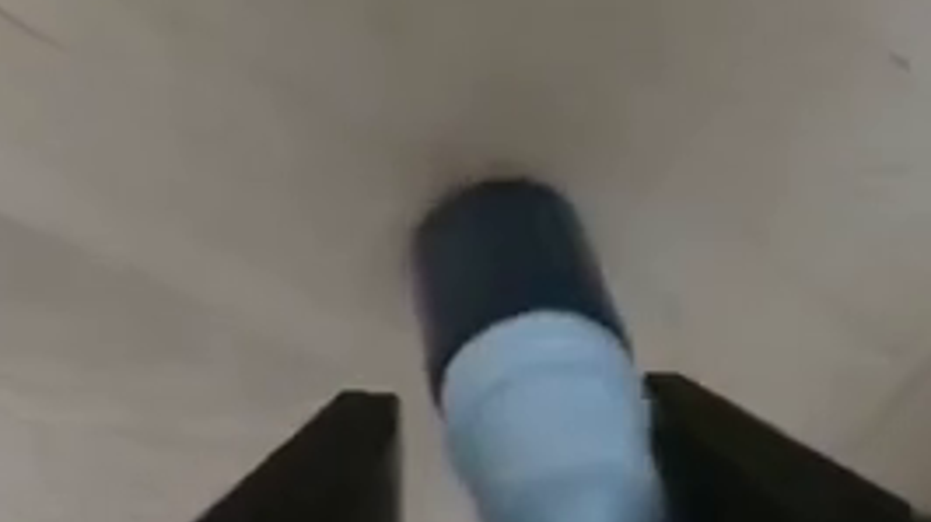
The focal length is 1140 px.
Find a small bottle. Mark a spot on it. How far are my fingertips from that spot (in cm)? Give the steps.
Where the fingertips would meet: at (517, 417), depth ≈ 10.9 cm
Small bottle: at (533, 373), depth ≈ 9.6 cm
Forward = object depth − fingertip depth = 9.6 − 10.9 = -1.3 cm
Right of the fingertips ≈ 0.0 cm
Down from the fingertips ≈ -0.6 cm
Straight-line distance = √(forward² + right² + down²) = √((-1.3)² + 0.0² + (-0.6)²) = 1.4 cm
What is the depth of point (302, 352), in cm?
13.4
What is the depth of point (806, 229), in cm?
13.0
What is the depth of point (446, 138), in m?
0.120
